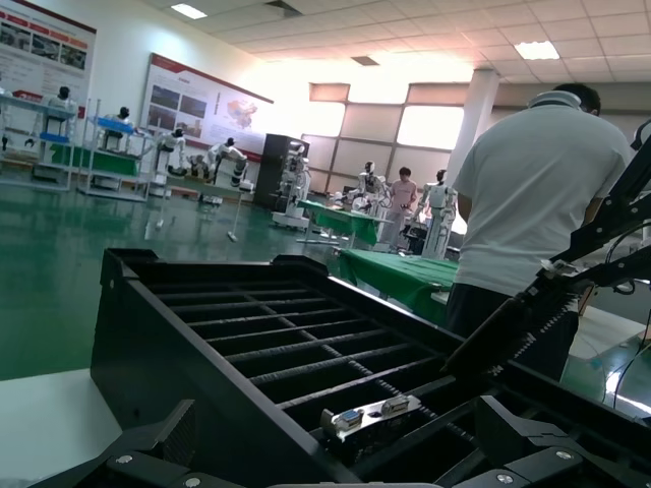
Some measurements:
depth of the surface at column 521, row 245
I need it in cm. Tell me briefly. Looks like 117.6 centimetres.
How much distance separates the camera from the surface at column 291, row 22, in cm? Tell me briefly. It's roughly 637.3 centimetres from the lens.
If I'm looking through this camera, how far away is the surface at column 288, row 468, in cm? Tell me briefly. Looks like 22.6 centimetres.
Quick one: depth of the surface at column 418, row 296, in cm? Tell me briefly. Looks like 163.3 centimetres.
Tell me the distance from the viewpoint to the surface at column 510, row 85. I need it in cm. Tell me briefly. The surface at column 510, row 85 sits about 683.1 centimetres away.
